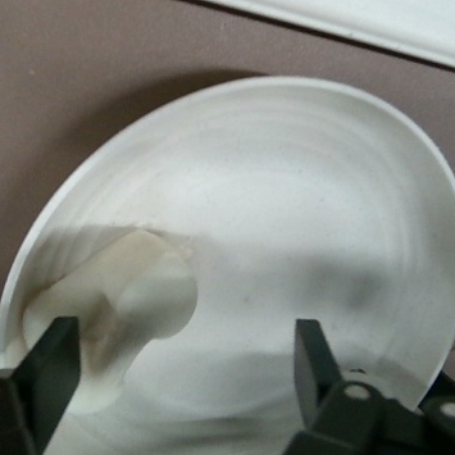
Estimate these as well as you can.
Prompt: tcp to the plate at pixel column 310, row 203 along the approach axis, how far
Tell me briefly.
Response: Around 4.6 cm forward.

Prompt: Which way is the plate at pixel column 310, row 203 from the fingertips, left or right, and how far? Tell me briefly.
Response: Maybe 4.9 cm right.

Prompt: How much do I need to move up or down, in my own frame, to center the gripper on the plate at pixel column 310, row 203? Tell me briefly.
Response: Target offset 4.5 cm up.

